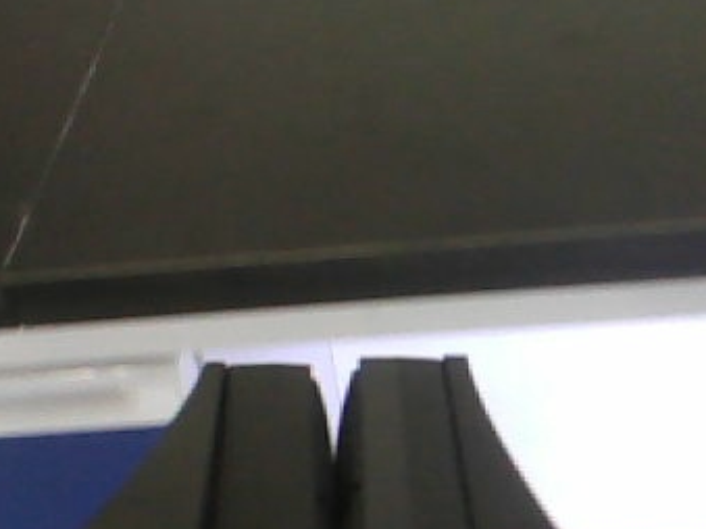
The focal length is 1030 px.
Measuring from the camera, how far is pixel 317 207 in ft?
1.21

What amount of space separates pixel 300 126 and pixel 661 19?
0.16 metres

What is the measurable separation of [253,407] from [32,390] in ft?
1.14

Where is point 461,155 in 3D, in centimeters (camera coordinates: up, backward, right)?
(4.0, -38.1, 4.1)

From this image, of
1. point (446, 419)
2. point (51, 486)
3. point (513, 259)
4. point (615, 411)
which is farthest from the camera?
point (615, 411)

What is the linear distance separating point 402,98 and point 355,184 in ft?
0.19

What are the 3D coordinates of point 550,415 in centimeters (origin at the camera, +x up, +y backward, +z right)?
(-13.5, -94.9, 17.9)

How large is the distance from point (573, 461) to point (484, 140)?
66.4 cm

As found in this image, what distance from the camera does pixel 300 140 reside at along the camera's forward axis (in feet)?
1.31

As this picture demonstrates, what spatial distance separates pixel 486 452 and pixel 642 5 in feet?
1.25

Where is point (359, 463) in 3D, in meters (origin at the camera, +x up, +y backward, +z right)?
(-0.019, -0.100, 0.001)

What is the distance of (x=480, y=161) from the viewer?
0.38 meters

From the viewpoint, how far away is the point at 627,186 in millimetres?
356

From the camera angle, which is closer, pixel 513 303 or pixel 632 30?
pixel 513 303

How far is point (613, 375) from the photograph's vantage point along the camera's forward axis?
91.7 cm

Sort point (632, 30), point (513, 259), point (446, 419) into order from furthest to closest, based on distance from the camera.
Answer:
point (632, 30), point (513, 259), point (446, 419)

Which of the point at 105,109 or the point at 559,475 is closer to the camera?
the point at 105,109

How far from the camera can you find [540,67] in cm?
41.6

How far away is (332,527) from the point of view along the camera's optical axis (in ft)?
0.31

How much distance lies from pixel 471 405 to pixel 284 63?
353 millimetres

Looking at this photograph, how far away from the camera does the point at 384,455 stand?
101 mm

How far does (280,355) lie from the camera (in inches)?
15.73
